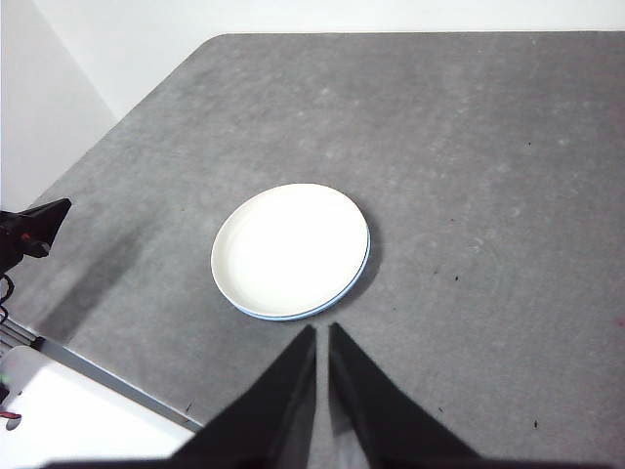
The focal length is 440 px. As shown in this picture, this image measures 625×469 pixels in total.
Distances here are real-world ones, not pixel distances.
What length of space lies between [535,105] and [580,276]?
0.30 metres

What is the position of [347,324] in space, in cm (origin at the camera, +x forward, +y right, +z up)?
(49.7, 3.0, -10.4)

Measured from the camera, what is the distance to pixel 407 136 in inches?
26.48

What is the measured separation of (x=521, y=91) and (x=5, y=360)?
0.83 m

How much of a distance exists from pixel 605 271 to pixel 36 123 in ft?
5.06

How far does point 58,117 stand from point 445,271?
1418 millimetres

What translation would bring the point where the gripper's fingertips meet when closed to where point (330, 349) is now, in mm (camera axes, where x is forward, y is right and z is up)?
(-9, 2, -1)

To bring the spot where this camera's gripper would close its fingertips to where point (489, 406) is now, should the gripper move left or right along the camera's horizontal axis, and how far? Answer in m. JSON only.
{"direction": "right", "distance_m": 0.155}

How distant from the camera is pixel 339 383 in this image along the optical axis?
0.10 m

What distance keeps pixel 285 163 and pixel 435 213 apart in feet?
0.86

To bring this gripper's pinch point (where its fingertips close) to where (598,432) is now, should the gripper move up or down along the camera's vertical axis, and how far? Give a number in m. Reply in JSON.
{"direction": "down", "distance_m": 0.139}

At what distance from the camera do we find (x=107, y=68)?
1.41 meters

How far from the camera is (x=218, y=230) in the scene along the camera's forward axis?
0.65 m

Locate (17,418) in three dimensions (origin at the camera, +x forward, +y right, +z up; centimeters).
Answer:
(52.7, -36.4, -22.3)

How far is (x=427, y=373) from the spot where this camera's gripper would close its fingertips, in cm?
35.1

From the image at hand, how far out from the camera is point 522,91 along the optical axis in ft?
2.20

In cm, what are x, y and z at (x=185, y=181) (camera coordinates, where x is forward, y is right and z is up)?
(74.4, -22.8, 8.7)

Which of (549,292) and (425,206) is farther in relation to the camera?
(425,206)

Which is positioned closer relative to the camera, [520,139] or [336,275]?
[336,275]

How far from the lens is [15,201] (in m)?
1.37

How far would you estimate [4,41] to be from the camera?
124.4cm

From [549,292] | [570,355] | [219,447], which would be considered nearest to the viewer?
[219,447]

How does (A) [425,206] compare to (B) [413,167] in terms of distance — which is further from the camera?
(B) [413,167]

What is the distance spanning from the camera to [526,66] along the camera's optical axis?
0.70 m

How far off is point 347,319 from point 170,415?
22.1cm

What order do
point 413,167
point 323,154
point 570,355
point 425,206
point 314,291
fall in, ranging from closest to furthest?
point 570,355 < point 314,291 < point 425,206 < point 413,167 < point 323,154

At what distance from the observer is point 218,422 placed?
7.6cm
